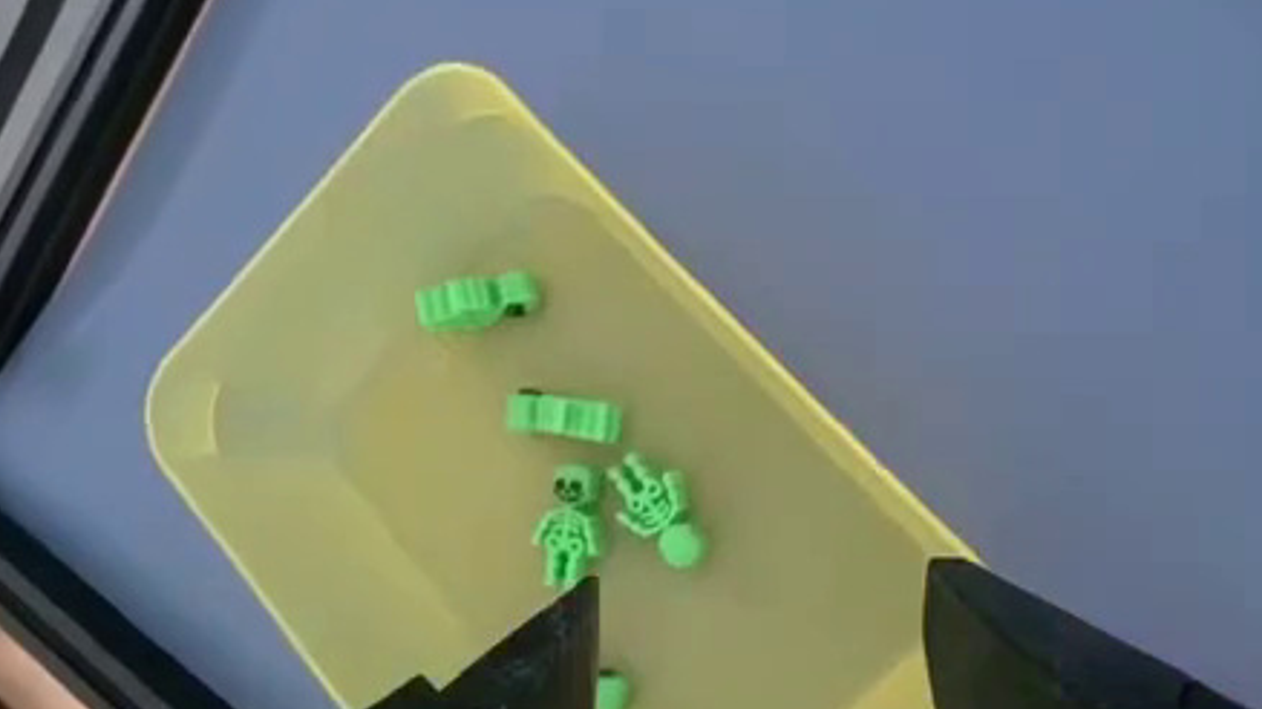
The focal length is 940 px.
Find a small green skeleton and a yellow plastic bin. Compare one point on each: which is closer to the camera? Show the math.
Small green skeleton: pixel (655, 517), depth ≈ 25.4 cm
Yellow plastic bin: pixel (361, 482), depth ≈ 29.0 cm
Depths: 25.4 < 29.0
Closer to the camera: small green skeleton
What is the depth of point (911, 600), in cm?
24.5
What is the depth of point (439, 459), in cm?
28.5
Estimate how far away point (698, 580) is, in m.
0.261
